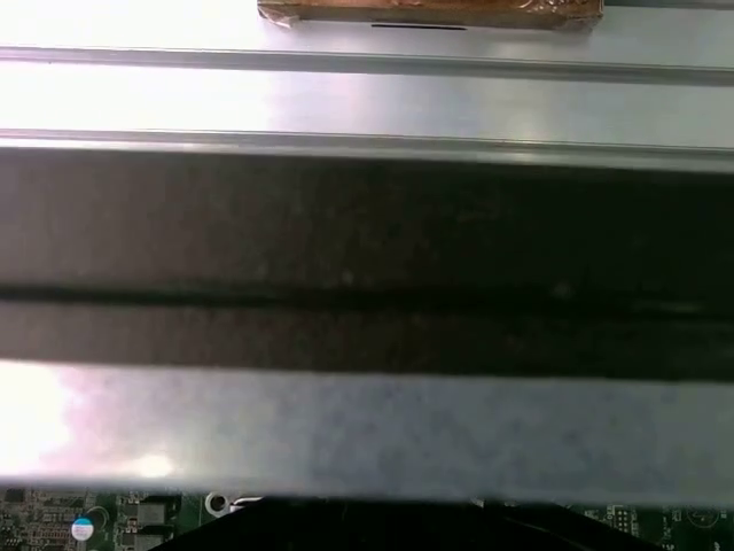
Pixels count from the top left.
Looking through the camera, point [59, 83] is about 209 millimetres away.
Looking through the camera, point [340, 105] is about 210 millimetres away.
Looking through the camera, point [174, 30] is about 211 millimetres away.
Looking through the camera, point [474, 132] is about 210 millimetres away.
